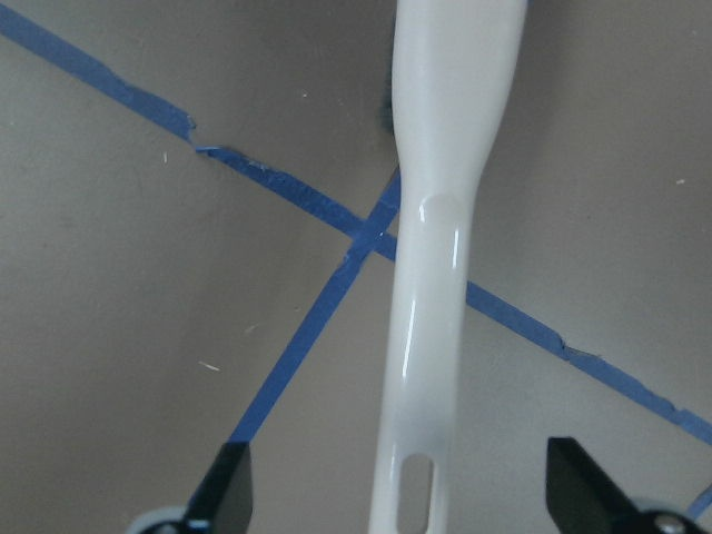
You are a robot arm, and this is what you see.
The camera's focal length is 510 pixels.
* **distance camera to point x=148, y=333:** 9.0 inches
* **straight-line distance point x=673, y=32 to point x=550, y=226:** 3.5 inches
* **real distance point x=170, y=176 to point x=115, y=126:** 1.1 inches
